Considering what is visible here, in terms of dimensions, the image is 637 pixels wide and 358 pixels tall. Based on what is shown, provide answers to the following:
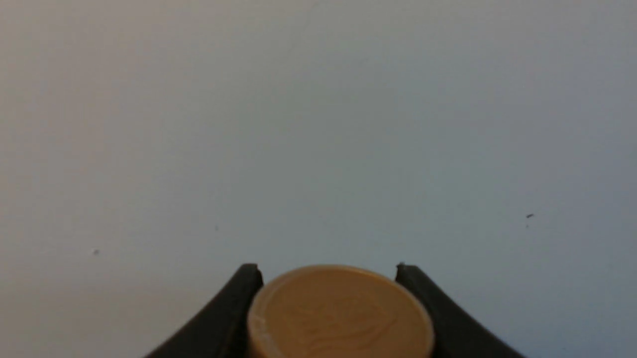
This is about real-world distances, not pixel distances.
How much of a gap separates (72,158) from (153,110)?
0.047 m

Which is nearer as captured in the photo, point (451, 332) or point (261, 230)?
point (451, 332)

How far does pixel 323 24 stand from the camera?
0.762ft

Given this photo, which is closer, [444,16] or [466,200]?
[444,16]

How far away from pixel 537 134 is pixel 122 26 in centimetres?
24.1

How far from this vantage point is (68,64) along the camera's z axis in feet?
0.738

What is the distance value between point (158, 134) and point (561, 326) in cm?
26.7

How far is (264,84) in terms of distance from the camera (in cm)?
23.4

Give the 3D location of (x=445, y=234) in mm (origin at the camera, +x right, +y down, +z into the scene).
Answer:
(76, 31, 276)

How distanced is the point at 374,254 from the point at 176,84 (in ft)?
0.489

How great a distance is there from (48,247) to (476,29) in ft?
0.823

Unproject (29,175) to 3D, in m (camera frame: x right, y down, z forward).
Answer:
(-0.146, -0.005, 0.227)

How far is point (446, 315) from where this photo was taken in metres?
0.087

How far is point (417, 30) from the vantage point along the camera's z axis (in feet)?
0.774

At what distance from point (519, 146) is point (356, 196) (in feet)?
0.344

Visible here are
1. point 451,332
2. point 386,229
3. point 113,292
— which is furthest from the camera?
point 386,229

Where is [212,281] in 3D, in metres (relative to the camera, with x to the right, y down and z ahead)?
(-0.062, 0.055, 0.258)

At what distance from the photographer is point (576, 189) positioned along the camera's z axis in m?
0.276

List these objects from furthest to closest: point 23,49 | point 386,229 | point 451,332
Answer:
point 386,229
point 23,49
point 451,332

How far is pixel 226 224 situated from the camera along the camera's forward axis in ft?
0.814

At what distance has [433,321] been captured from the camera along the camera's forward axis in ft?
0.282

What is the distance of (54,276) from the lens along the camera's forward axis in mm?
235

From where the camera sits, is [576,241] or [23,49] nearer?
[23,49]
